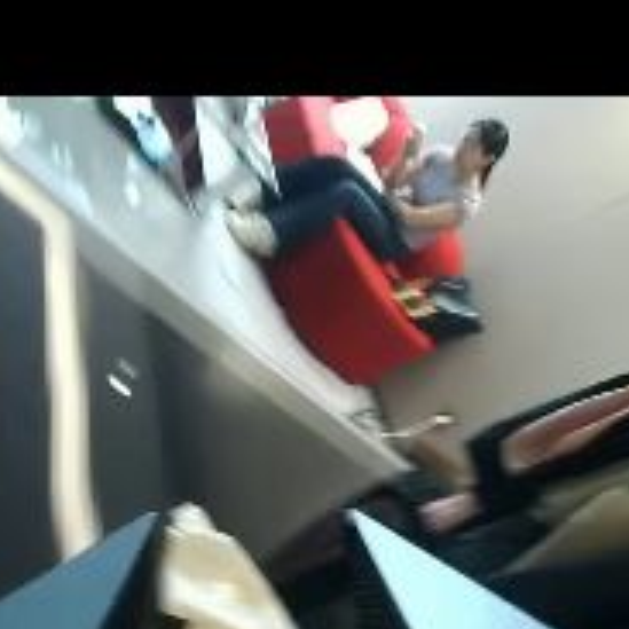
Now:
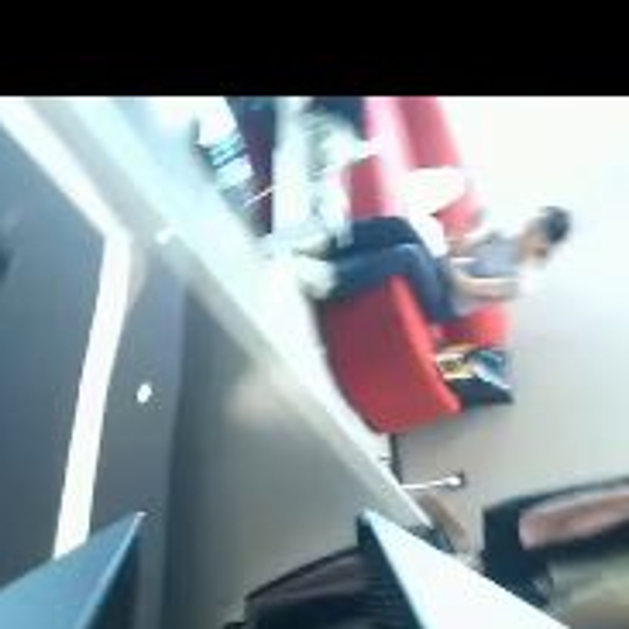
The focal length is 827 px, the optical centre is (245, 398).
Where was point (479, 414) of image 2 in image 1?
[452, 347]
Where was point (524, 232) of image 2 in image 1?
[462, 151]
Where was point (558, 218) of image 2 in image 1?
[496, 131]
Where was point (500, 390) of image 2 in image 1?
[467, 319]
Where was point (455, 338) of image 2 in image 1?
[412, 273]
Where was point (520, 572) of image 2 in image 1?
[516, 501]
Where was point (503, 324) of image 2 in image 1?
[459, 251]
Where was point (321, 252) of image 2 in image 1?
[257, 204]
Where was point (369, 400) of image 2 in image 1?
[336, 352]
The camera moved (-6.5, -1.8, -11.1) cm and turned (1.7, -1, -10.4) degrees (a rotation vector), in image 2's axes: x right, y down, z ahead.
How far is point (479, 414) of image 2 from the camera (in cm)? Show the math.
In image 1: (452, 347)
Lens distortion: small
Corrected for the turn = (452, 347) rotated by (-1.7, 1, 10.4) degrees = (471, 411)
Disparity in x = 471 - 479 = -8 px, too small to triangulate
Depth ≈ 307.8 cm
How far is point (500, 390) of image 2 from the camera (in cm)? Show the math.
In image 1: (467, 319)
Lens distortion: small
Corrected for the turn = (467, 319) rotated by (-1.7, 1, 10.4) degrees = (491, 386)
Disparity in x = 491 - 500 = -9 px, too small to triangulate
Depth ≈ 304.9 cm
